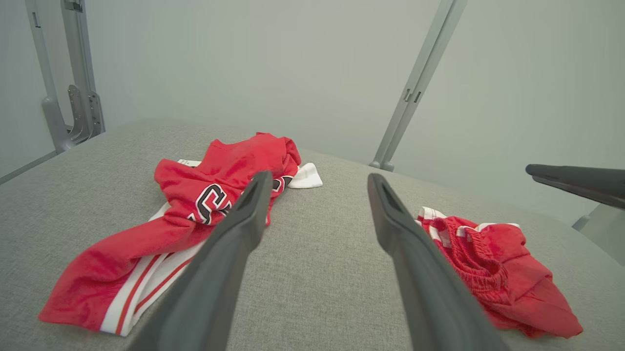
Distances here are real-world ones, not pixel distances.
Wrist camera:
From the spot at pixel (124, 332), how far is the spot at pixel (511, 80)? around 973 millimetres
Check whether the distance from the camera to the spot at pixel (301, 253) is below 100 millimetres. no
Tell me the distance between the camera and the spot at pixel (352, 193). around 382 millimetres
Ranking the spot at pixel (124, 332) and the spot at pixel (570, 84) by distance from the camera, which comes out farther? the spot at pixel (570, 84)
